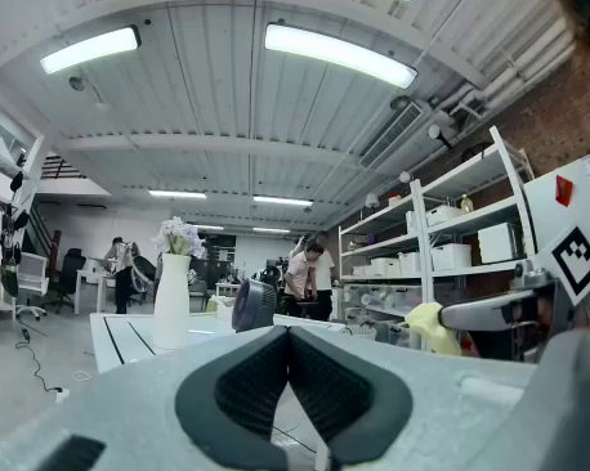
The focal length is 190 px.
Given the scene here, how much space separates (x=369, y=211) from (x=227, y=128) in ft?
8.24

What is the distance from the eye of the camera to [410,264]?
196.8 cm

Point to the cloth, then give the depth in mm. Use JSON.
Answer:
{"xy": [432, 324], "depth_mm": 182}

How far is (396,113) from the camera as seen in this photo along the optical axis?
6.465ft

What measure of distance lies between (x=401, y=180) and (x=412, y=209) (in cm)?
41.1

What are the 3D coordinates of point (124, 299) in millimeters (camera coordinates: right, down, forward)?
(-2956, 1143, 2632)

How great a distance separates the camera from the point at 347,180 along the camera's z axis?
12.067 feet

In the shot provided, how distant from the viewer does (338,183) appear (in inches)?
149.73

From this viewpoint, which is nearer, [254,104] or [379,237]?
[254,104]

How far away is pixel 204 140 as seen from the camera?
245.5cm

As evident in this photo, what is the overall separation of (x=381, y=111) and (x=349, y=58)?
3.736ft

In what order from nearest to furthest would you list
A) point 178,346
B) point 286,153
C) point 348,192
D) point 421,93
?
point 178,346 < point 421,93 < point 286,153 < point 348,192

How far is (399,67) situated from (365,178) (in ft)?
8.23

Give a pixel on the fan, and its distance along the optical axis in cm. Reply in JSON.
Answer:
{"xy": [253, 303], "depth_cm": 47.7}

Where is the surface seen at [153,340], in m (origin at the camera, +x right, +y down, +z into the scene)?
(-0.358, 0.274, 0.397)

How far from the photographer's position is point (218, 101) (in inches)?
75.15

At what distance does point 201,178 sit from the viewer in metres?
3.62

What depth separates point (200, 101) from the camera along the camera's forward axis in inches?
73.62

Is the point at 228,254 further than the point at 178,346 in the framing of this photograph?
Yes
